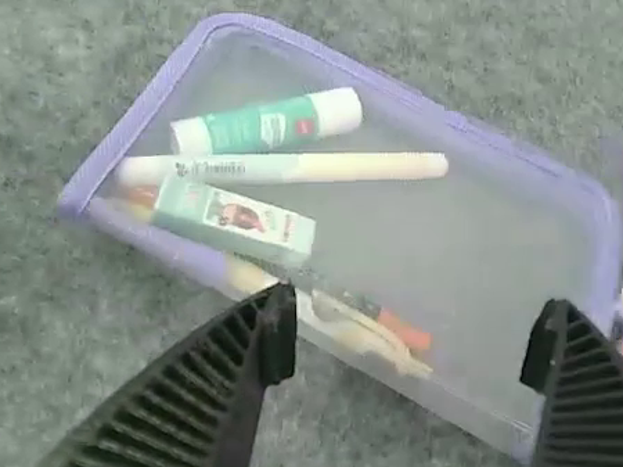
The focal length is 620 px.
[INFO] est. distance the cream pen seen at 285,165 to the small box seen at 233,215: 4.5 centimeters
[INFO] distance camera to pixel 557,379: 10.5 centimeters
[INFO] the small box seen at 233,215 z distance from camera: 23.6 centimeters
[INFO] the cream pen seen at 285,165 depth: 27.0 centimeters
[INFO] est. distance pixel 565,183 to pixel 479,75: 7.3 centimeters
